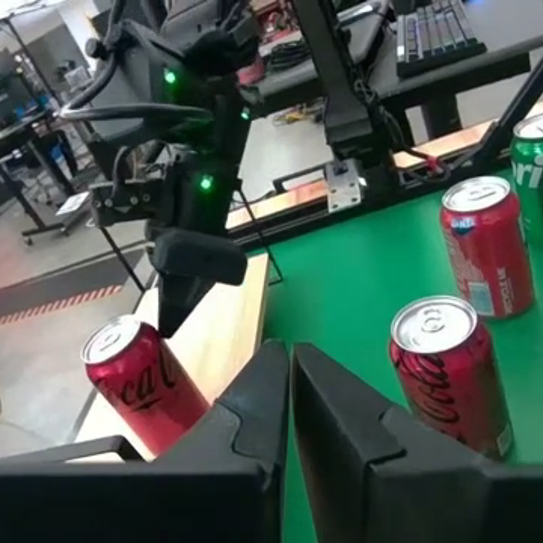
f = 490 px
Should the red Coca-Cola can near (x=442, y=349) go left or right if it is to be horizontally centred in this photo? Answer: Left
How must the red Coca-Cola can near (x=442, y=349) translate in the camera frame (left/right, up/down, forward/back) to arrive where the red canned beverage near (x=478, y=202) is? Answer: Right by 7.5 cm / up by 10.6 cm / forward by 10.9 cm
